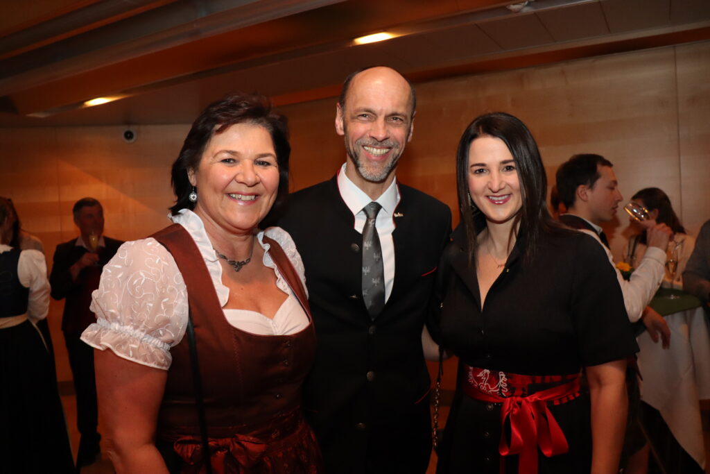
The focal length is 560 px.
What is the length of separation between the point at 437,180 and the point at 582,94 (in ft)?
5.35

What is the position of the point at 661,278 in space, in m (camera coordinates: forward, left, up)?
(2.71, -1.48, -0.20)

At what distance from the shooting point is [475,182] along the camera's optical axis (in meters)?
1.99

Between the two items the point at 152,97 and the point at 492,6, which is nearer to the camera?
the point at 492,6

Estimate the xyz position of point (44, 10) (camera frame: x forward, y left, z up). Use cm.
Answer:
(398, 222, 161)

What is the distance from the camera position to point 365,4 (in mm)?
3879

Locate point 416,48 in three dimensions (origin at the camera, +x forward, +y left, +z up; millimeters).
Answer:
(4797, -527, 1615)

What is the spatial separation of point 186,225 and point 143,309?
13.0 inches

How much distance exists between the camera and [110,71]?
5227 mm

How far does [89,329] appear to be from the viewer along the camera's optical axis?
1.51 metres

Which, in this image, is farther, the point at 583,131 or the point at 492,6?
the point at 583,131

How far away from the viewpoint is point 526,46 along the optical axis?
15.8 ft

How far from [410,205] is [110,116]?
20.1 ft

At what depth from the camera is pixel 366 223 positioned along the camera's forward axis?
2213 mm

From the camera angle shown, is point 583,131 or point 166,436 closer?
point 166,436

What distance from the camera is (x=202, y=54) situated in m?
4.83

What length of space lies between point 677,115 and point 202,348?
484 cm

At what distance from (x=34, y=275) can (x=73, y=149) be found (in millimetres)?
4216

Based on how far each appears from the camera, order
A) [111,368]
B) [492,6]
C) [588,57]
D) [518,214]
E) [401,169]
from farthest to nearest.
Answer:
[401,169], [588,57], [492,6], [518,214], [111,368]

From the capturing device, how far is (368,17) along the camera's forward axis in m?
4.05

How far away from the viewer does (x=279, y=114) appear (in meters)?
1.91

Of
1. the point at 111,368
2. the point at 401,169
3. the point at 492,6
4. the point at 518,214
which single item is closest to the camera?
the point at 111,368

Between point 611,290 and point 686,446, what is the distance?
2337mm
